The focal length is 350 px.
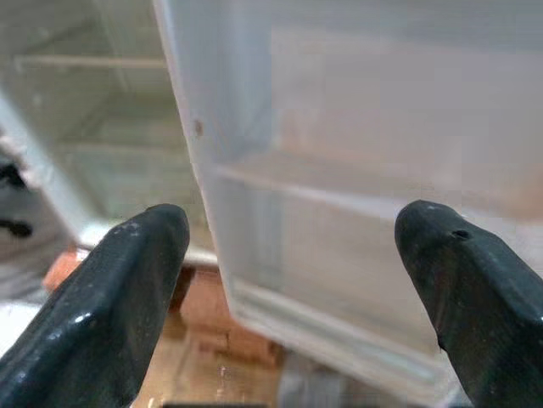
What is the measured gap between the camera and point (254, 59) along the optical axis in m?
0.316

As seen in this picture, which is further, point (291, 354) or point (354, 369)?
point (291, 354)

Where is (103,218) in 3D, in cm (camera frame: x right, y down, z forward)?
(-41.0, 3.6, 82.7)

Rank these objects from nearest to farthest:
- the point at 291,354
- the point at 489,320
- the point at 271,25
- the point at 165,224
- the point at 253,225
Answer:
the point at 489,320 < the point at 165,224 < the point at 271,25 < the point at 253,225 < the point at 291,354

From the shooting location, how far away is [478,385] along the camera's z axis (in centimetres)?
6.9

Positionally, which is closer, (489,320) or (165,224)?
(489,320)

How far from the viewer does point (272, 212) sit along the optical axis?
40.8 cm

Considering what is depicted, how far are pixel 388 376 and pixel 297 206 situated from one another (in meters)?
0.311

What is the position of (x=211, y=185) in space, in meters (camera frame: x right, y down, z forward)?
(-0.073, -0.021, 0.403)

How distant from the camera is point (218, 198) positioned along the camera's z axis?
41.8cm

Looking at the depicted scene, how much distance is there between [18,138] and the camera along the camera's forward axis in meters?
0.605

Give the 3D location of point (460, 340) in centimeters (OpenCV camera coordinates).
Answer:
(4.0, 2.9, 7.4)

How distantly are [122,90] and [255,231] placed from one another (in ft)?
2.035

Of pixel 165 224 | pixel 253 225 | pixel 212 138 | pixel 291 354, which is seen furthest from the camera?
pixel 291 354

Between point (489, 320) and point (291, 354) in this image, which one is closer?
point (489, 320)

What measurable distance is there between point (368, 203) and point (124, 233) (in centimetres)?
29.0

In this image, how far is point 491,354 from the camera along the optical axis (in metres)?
0.064

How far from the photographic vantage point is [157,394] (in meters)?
0.776

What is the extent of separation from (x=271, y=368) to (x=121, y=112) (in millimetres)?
699

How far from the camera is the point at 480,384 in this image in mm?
68

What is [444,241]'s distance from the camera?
0.078m

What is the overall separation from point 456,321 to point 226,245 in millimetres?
419

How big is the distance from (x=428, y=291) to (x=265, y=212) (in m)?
0.334
